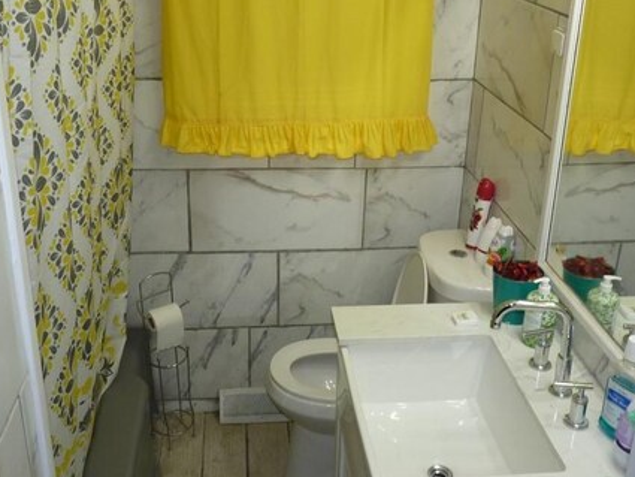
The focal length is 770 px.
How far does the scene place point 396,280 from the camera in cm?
304

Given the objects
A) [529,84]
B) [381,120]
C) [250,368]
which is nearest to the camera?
[529,84]

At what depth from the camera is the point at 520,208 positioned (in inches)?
91.4

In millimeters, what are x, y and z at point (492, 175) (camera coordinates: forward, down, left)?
(2571, -210, -583)

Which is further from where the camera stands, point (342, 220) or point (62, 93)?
point (342, 220)

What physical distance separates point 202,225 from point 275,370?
595 millimetres

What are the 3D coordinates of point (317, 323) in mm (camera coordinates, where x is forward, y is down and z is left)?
(3081, 335, 0)

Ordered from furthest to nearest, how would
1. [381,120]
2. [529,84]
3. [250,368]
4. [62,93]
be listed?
[250,368] → [381,120] → [529,84] → [62,93]

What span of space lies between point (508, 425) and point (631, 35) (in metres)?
0.95

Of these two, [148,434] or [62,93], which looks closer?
[62,93]

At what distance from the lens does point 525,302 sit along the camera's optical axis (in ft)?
5.79

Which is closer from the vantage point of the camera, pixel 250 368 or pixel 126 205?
pixel 126 205

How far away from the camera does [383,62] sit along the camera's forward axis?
2.56 meters

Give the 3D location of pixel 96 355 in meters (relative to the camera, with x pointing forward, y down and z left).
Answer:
(2.18, 0.32, 0.62)

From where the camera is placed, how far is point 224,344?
3077 millimetres

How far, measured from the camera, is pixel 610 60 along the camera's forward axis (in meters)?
1.81

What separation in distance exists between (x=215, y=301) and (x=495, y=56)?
1.37 meters

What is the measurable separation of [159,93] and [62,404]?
123cm

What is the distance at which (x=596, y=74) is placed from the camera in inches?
73.3

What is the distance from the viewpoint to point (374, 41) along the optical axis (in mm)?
2512

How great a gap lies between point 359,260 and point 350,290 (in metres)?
0.13

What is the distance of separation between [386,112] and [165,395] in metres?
1.47

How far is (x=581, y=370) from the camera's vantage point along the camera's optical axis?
1.95m
